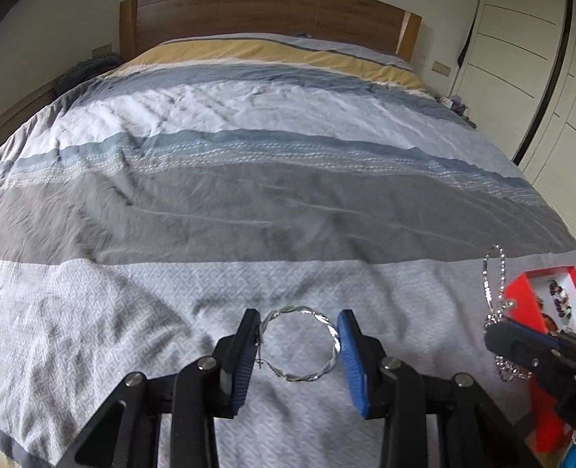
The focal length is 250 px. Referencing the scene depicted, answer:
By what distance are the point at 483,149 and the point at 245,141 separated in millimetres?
697

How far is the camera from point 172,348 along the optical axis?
0.136 m

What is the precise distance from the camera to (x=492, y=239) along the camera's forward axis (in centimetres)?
25.1

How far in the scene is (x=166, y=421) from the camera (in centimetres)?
10.2

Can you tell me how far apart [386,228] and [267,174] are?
14.1 centimetres

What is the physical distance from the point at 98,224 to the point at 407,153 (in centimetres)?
45.5

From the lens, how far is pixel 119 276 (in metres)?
0.164

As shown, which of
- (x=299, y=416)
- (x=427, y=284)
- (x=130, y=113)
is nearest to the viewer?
(x=299, y=416)

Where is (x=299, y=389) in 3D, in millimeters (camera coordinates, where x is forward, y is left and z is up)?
(131, -6, -94)

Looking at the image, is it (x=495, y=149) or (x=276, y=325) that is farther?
(x=495, y=149)

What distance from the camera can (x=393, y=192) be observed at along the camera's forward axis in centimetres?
28.7

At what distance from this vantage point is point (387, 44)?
1.161 meters

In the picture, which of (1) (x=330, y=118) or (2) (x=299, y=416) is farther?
(1) (x=330, y=118)

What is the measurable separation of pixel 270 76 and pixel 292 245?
651 millimetres

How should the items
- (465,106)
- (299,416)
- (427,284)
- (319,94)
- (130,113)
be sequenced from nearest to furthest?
(299,416)
(427,284)
(130,113)
(319,94)
(465,106)

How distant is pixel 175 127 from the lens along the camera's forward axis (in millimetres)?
361

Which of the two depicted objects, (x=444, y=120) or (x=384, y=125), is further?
(x=444, y=120)

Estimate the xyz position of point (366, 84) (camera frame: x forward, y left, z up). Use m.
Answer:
(0.791, -0.283, 0.565)

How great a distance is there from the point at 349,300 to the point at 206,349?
0.348ft

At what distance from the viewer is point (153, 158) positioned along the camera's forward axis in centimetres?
29.0

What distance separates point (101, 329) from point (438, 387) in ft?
0.643

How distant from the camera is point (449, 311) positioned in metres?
0.176

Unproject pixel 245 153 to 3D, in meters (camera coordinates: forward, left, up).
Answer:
(0.308, 0.054, 0.103)
